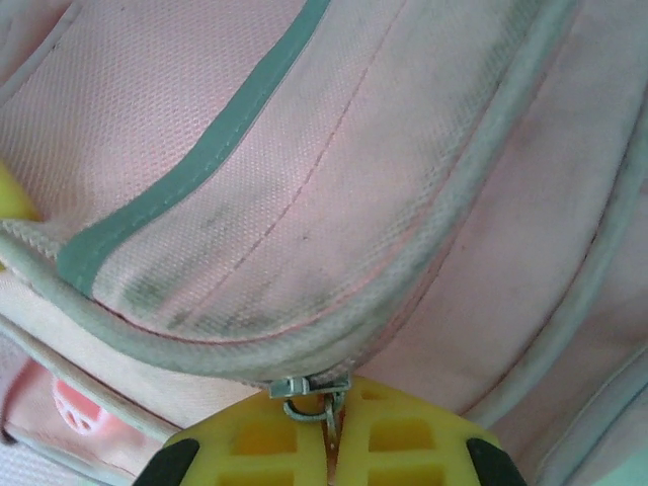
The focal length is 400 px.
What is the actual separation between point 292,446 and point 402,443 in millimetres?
20

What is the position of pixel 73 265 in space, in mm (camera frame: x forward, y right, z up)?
(77, -49, -4)

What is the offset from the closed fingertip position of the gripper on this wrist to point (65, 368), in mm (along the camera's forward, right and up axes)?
(35, -85, -4)

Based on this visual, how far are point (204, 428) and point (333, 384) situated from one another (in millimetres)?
24

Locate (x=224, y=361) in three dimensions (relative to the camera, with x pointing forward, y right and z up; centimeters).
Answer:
(6.7, -1.7, -1.9)

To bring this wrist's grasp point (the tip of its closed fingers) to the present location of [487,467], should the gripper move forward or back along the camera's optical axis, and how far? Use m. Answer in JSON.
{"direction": "back", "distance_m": 0.036}

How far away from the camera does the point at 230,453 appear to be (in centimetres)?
6.2

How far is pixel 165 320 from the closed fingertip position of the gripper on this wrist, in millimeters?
43

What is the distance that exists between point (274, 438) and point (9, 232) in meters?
0.069

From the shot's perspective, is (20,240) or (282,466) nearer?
(282,466)

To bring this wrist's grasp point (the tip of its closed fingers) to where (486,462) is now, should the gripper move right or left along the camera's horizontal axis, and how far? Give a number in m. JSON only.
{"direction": "right", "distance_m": 0.023}

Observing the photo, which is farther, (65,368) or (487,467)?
(65,368)

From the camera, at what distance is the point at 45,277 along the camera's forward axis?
7.7 centimetres

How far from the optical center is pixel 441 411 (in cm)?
7.2

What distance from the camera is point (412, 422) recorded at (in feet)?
0.232

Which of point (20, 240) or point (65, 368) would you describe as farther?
point (65, 368)

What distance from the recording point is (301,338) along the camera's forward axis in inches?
2.71

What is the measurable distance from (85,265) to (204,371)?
3.2 centimetres

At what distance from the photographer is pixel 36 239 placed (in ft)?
0.268

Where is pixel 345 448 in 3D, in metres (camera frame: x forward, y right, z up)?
(0.062, 0.003, -0.031)

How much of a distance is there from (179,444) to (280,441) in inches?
0.69

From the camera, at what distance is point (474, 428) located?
0.221ft

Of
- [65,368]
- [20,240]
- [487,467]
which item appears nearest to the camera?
[487,467]

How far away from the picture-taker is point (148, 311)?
0.235 ft

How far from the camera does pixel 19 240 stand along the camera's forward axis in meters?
0.081

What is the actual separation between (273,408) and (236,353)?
0.049 ft

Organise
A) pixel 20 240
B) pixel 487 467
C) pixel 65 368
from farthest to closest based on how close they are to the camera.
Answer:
pixel 65 368, pixel 20 240, pixel 487 467
